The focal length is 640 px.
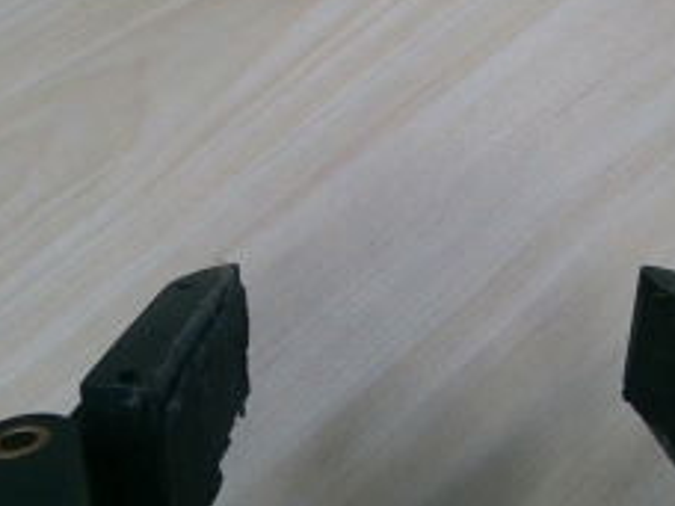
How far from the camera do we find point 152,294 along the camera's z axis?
147 mm

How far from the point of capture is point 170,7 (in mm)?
187

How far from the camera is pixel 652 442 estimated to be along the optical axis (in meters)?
0.120

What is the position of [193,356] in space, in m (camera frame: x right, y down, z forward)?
(-0.017, 0.013, 0.079)

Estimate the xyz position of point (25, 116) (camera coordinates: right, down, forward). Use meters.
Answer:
(-0.081, -0.036, 0.175)

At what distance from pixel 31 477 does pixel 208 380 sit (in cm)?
2.5

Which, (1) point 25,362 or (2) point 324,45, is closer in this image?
(1) point 25,362

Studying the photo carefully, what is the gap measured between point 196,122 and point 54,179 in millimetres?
37

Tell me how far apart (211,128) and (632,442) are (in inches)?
4.76

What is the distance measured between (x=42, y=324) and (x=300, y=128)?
7.5 centimetres

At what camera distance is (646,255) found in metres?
0.137

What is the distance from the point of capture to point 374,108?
16.3 centimetres

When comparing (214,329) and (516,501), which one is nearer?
(214,329)

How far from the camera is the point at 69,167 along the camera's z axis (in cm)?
16.6

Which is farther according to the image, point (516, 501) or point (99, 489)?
point (516, 501)

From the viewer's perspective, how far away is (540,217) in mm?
144

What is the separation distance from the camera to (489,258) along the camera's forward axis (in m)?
0.141

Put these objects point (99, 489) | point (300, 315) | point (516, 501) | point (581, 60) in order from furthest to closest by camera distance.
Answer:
point (581, 60)
point (300, 315)
point (516, 501)
point (99, 489)

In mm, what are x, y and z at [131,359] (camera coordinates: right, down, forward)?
(-24, 12, 76)

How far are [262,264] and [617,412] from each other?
0.082 metres

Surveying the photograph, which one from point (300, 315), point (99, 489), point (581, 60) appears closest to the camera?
point (99, 489)

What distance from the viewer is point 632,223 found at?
0.141m

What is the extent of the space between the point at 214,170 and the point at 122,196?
0.023m
